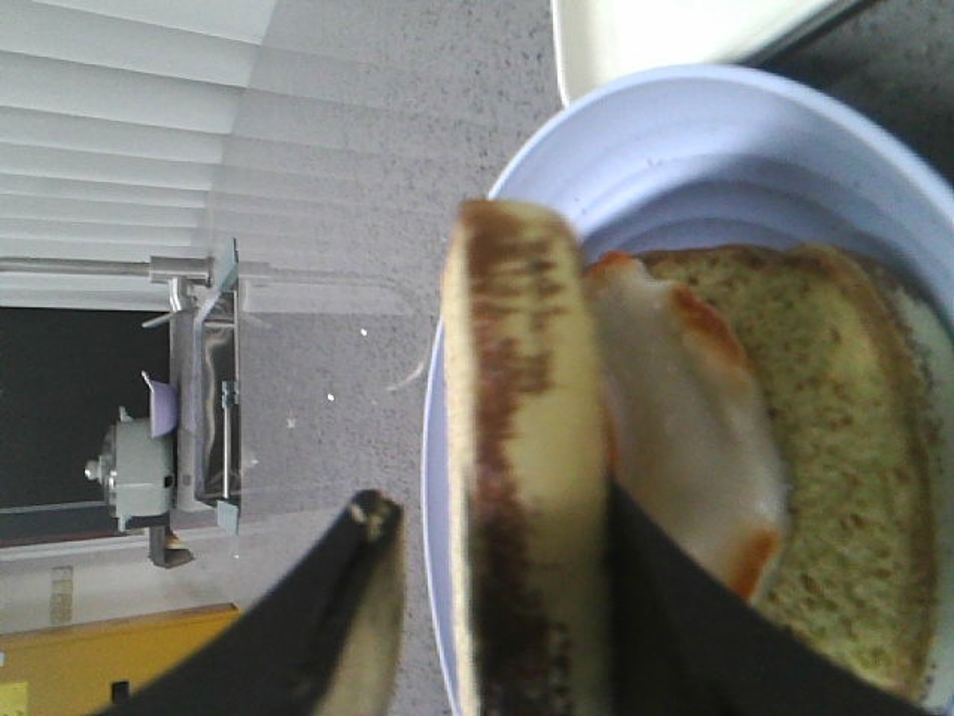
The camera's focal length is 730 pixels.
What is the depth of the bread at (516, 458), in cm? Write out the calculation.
True size ≈ 2.1 cm
Endpoints: (449, 461), (604, 456)
Size in the image = √((604 − 449)² + (461 − 456)²) = 155 px
Distance = focal length × true size / size in the image = 730 × 2.1 / 155 = 9.9 cm
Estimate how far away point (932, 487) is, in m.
0.11
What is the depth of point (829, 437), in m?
0.12
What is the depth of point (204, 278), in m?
1.20
